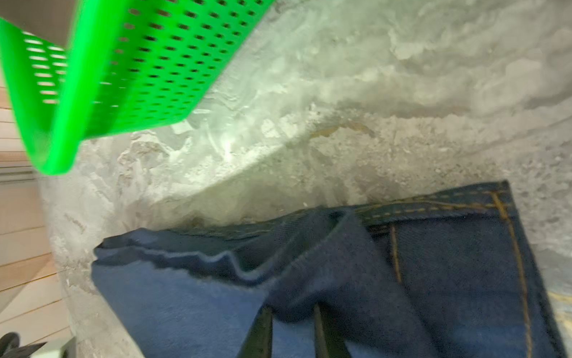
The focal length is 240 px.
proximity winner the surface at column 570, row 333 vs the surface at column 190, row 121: the surface at column 570, row 333
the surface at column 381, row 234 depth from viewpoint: 0.12 m
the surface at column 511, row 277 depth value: 0.10 m
